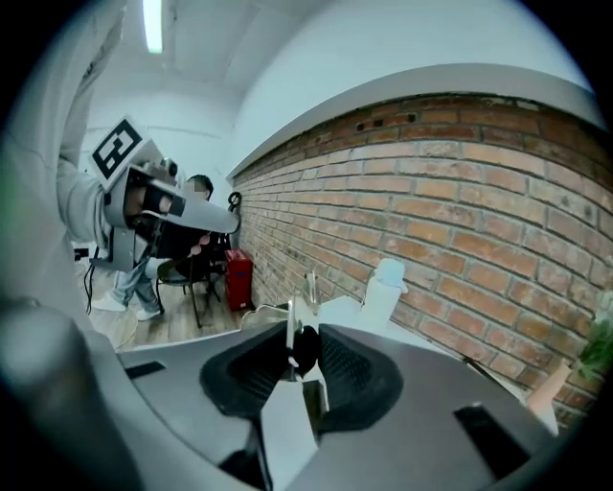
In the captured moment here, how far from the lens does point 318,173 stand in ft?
2.038

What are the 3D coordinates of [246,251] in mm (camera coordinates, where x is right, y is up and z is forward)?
(-616, -52, 1453)

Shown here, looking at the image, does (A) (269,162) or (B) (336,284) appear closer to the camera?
(B) (336,284)

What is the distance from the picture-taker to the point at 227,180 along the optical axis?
2.092 metres

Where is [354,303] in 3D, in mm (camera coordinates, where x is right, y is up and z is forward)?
(162, -187, 448)

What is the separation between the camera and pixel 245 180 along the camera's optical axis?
61.18 inches

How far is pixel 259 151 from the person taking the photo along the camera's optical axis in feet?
3.179

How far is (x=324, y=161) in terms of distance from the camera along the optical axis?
594mm

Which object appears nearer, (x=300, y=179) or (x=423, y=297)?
(x=423, y=297)

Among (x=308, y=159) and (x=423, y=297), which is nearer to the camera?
(x=423, y=297)

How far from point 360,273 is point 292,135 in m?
0.780

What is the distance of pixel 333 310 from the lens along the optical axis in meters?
0.402

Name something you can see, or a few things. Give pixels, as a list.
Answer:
- brick wall (460, 182)

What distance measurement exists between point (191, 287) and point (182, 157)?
2017mm

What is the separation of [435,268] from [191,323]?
166.4 centimetres

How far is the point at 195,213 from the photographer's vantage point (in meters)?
0.124

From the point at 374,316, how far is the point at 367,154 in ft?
1.656

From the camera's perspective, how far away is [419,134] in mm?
292
